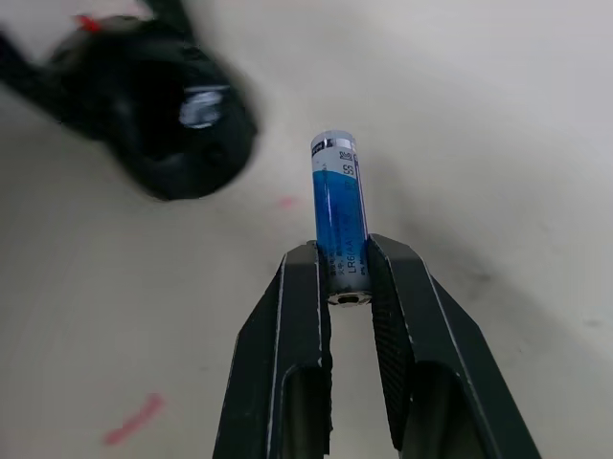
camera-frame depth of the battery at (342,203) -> 3.8 inches or so.
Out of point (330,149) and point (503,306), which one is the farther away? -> Point (503,306) is the farther one.
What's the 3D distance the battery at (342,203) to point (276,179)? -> Around 2.6 inches.
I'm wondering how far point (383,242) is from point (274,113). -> The distance is about 4.1 inches.
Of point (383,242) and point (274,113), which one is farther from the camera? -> Point (274,113).
